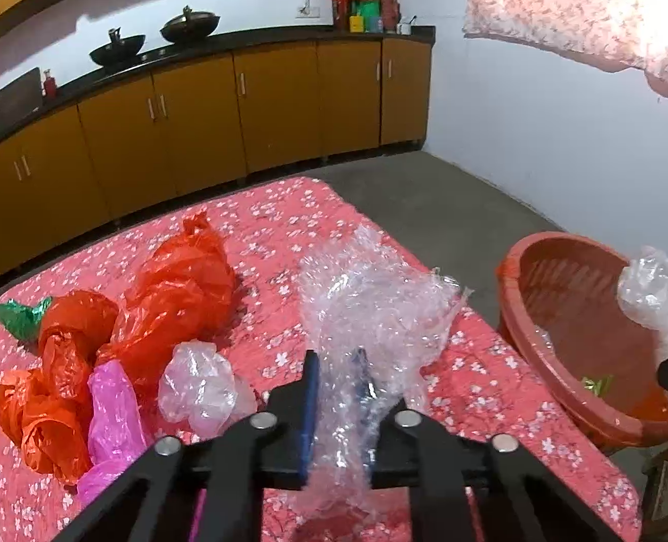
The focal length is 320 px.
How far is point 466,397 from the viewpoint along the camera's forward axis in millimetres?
175

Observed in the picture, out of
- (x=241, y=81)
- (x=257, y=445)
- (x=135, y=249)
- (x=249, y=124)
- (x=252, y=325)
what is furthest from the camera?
(x=249, y=124)

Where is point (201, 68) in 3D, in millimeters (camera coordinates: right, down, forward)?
(-593, -908, 1106)

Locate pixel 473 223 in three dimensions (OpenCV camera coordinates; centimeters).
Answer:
(60.2, -20.9, 126.4)

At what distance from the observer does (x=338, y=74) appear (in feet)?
4.619

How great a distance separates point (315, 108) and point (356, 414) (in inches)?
65.22

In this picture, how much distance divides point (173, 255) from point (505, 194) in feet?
5.580

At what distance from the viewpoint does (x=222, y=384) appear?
14.3 cm

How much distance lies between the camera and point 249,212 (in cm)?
36.0

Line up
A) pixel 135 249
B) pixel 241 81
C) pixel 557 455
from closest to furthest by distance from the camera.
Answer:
pixel 557 455, pixel 135 249, pixel 241 81

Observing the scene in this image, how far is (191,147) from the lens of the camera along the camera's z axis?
1.312 m

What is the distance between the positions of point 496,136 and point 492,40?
21.13 inches

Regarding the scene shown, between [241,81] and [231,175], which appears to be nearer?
[241,81]

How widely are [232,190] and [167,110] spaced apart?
55.3cm

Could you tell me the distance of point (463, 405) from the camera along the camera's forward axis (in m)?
0.171

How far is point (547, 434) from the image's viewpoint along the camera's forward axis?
144 mm

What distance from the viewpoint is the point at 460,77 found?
56.44 inches

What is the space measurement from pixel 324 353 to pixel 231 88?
1.501 m

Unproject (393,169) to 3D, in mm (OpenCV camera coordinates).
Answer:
(330, -574, 1692)

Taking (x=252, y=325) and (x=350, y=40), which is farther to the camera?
(x=350, y=40)

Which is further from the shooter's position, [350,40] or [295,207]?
[350,40]

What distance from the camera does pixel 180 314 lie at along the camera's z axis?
0.185 m

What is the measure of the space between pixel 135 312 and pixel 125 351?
0.026m
